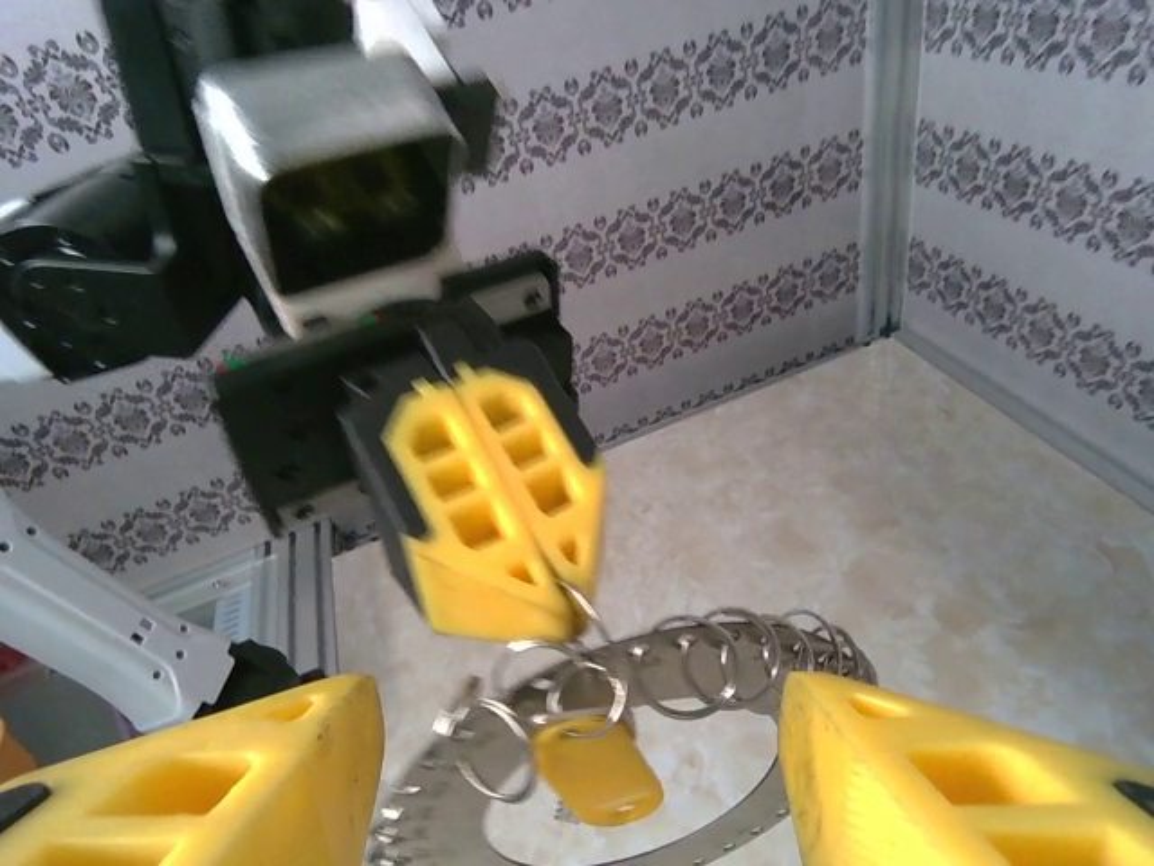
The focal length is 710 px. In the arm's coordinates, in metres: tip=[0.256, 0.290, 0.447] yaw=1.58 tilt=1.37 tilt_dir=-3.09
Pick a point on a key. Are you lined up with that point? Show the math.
Key: pixel (595, 771)
Where the gripper would land if lowered straight down: below the picture
Gap right in the picture ~ -0.011 m
Gap up in the picture ~ 0.025 m
Picture right, in the arm's axes = (cos(yaw), sin(yaw)) = (cos(1.58), sin(1.58)) = (-0.009, 1.000)
Picture up, in the arm's axes = (-sin(yaw), cos(yaw)) = (-1.000, -0.009)
Move = gap right * picture right + gap up * picture up = -0.011 * (-0.009, 1.000) + 0.025 * (-1.000, -0.009) = (-0.025, -0.011) m
New position = tip + move = (0.256, 0.290) + (-0.025, -0.011) = (0.231, 0.279) m
Length of the move = sqrt((-0.025)**2 + (-0.011)**2) = 0.027 m
Lined up (within 0.02 m)? 0.027 >= 0.02, so no
